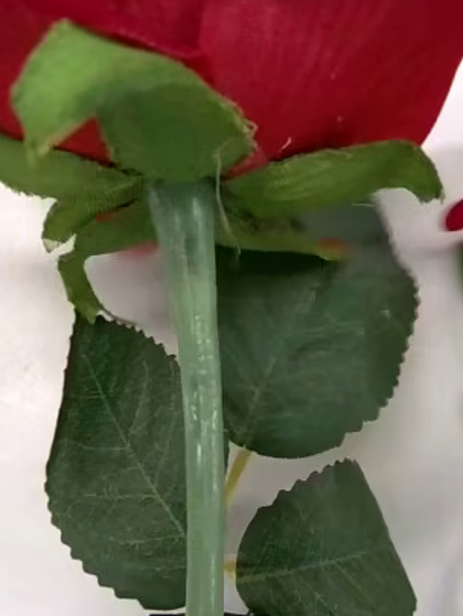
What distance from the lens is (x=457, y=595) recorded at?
146mm

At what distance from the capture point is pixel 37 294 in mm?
132

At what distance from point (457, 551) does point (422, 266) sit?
71 millimetres

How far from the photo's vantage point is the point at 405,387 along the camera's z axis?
14.6 centimetres

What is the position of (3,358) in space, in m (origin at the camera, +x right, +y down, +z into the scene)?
(-0.050, 0.011, 0.130)

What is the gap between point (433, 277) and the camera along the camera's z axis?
14.9 cm

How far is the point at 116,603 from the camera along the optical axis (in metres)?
0.13

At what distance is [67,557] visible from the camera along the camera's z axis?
0.13 metres

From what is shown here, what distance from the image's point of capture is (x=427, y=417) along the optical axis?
0.15 m

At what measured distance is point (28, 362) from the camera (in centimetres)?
13.1

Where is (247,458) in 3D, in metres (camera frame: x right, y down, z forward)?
(0.004, 0.035, 0.137)

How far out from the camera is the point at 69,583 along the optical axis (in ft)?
0.42

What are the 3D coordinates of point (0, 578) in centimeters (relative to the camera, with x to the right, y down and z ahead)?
(-5.1, 6.0, 12.7)
